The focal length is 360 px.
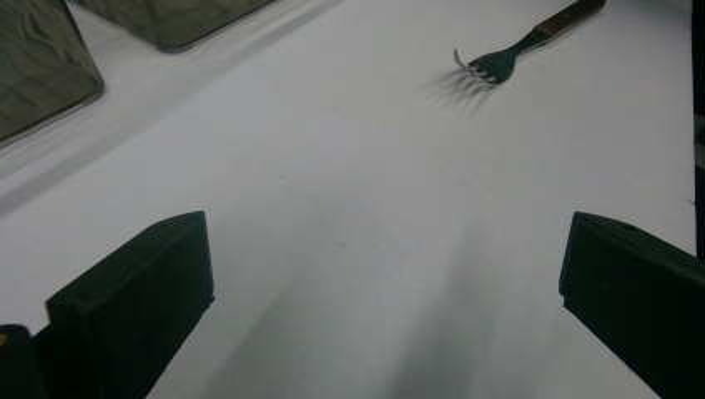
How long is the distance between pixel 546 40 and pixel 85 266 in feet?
0.967

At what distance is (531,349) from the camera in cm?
12.3

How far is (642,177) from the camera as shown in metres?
0.183

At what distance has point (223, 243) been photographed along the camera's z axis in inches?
5.23

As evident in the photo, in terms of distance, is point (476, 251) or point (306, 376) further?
point (476, 251)

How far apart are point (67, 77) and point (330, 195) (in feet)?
0.402

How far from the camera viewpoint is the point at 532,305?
0.134 m

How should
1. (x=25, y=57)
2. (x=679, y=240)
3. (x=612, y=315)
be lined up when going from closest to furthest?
1. (x=612, y=315)
2. (x=25, y=57)
3. (x=679, y=240)

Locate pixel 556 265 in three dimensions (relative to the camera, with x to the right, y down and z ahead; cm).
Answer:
(8.2, 2.6, 14.5)

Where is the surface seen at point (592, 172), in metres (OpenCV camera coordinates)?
(0.121, -0.014, 0.181)

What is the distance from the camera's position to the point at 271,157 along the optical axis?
16.0cm

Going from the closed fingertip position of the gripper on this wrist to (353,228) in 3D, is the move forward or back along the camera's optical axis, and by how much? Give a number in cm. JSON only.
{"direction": "forward", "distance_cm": 3.0}

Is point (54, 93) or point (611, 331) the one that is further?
point (54, 93)

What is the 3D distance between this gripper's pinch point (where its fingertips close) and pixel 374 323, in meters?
0.036

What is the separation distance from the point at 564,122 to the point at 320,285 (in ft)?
0.550

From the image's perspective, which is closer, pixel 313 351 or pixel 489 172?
pixel 313 351

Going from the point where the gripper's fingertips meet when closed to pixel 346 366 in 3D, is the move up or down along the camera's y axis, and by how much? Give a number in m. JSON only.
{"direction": "down", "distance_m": 0.045}

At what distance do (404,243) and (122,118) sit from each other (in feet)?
0.452

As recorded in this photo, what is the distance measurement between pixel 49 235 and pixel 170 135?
0.195 feet

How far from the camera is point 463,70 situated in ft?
0.723

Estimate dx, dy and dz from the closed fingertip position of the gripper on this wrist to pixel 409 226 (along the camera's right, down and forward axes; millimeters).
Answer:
(14, 4, 34)

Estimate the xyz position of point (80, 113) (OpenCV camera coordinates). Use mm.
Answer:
(-122, -39, 161)

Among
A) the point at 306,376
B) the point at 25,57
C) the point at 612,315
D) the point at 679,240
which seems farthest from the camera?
the point at 679,240

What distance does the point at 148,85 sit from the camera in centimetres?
17.7

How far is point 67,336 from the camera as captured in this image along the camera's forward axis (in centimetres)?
5.1

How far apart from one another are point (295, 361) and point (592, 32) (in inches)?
12.41

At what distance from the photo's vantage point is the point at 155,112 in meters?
0.168
